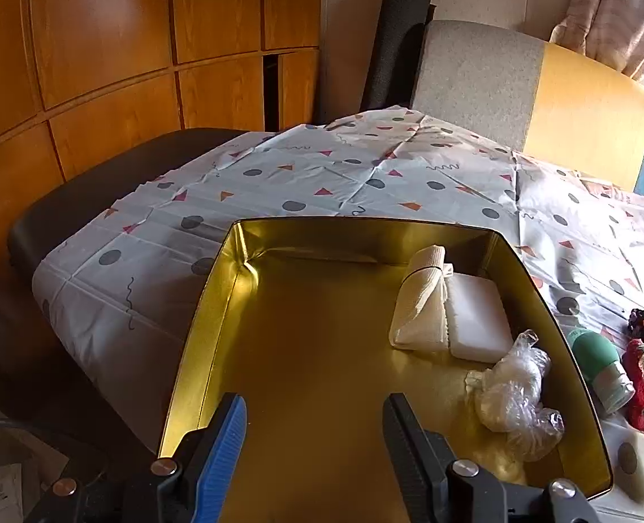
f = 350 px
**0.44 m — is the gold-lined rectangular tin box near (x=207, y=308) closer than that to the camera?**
yes

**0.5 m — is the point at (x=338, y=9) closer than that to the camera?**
no

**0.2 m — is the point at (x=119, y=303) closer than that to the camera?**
no

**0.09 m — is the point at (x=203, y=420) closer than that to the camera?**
no

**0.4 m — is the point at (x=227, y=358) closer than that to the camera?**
yes

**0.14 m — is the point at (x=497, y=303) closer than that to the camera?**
no

